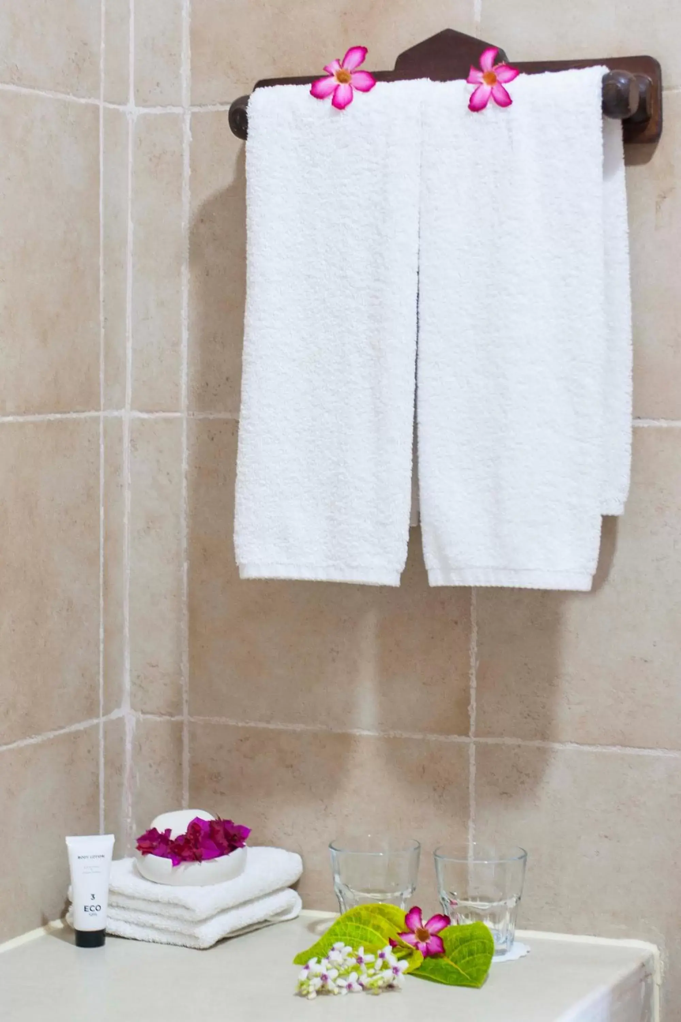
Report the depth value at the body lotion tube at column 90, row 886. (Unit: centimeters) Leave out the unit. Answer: 196.5
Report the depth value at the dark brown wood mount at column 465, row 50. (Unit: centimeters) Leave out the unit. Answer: 195.9
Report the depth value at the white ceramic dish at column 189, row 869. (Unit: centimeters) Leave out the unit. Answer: 197.6
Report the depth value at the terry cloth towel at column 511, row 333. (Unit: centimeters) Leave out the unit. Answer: 185.6
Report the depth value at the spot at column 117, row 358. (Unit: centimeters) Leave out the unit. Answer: 213.4
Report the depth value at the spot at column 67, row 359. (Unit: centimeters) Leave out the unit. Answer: 205.6
